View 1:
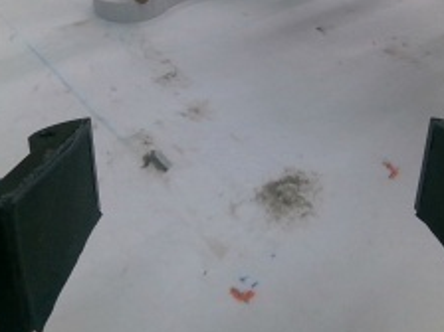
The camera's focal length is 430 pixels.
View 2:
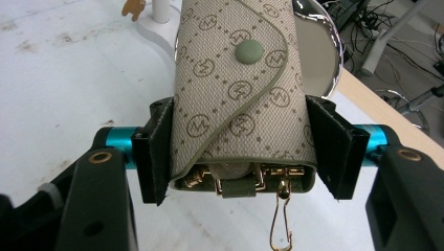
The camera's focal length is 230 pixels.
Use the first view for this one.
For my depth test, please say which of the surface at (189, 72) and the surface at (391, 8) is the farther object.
surface at (391, 8)

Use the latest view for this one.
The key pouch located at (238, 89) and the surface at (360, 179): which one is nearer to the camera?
key pouch located at (238, 89)

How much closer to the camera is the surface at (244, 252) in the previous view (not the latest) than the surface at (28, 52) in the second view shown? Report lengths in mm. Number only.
52

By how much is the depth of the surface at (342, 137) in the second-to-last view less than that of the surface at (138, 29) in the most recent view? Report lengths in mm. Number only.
46

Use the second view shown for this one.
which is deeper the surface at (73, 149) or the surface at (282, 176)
surface at (73, 149)

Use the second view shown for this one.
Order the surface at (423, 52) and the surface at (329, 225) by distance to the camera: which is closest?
surface at (329, 225)

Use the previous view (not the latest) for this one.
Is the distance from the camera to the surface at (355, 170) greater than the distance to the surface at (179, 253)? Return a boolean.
True

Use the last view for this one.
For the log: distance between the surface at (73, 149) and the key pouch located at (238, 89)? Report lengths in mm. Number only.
178

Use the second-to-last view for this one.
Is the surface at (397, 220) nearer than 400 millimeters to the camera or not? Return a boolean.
True

